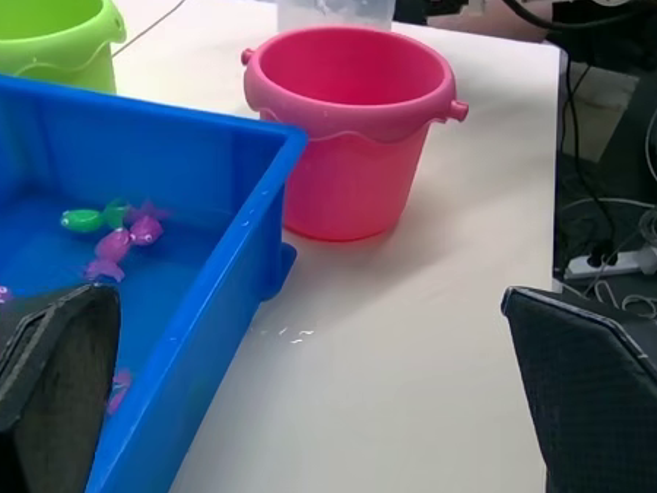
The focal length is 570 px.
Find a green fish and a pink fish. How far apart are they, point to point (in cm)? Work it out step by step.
Green fish: at (75, 219), depth ≈ 32.6 cm
Pink fish: at (111, 248), depth ≈ 31.1 cm
Difference across the image ≈ 3.2 cm
Depth difference = 32.6 − 31.1 = 1.5 cm
Distance = √(difference across the image² + depth difference²) = √(3.2² + 1.5²) = 3.5 cm
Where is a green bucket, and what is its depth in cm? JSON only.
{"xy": [16, 43], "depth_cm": 32.0}
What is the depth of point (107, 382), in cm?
8.8
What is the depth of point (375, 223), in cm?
34.1
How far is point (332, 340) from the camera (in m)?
0.302
